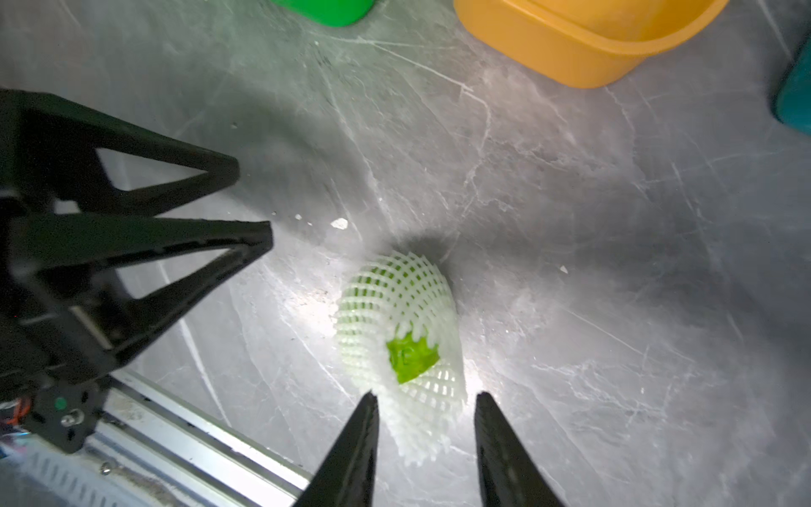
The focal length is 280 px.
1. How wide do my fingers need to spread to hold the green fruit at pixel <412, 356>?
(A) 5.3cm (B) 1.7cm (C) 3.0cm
C
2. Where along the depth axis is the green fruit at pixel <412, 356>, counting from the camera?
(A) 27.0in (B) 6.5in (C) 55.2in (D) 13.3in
B
